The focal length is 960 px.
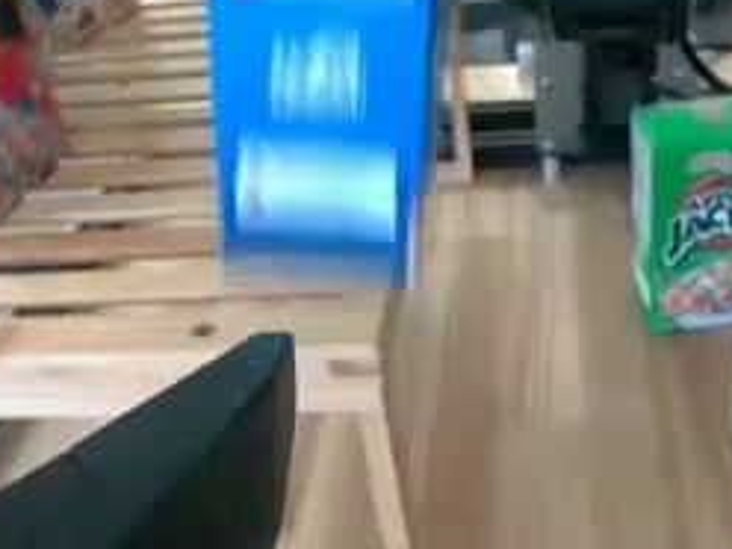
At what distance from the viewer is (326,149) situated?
0.627 ft

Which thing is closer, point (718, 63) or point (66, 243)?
point (66, 243)

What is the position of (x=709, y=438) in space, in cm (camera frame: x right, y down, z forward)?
(16.8, 7.9, 45.8)

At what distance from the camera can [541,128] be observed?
0.692m

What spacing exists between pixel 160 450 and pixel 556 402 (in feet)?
1.439

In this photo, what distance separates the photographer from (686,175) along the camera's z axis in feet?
1.539

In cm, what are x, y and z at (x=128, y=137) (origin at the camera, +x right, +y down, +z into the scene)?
(-10.5, -6.2, 43.3)

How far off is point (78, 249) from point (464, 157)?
37.7 cm

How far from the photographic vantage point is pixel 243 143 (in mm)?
193

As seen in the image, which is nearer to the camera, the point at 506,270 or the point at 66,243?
the point at 66,243

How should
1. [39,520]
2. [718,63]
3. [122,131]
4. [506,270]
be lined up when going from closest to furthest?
[39,520] < [122,131] < [506,270] < [718,63]

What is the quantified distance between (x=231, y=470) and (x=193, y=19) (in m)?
0.498

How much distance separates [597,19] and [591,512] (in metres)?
0.340

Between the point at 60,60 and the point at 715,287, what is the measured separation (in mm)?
375

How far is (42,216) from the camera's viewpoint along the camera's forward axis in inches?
15.15

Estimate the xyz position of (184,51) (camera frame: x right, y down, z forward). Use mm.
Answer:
(-95, -119, 509)

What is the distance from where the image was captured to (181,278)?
13.23 inches

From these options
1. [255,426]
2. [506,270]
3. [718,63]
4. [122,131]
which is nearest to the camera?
[255,426]

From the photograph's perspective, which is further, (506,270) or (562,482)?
(506,270)

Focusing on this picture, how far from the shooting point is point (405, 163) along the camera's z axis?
19.0 cm

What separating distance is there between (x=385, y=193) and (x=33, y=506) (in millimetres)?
133

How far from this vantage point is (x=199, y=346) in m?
0.303

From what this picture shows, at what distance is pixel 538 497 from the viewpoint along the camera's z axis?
447mm
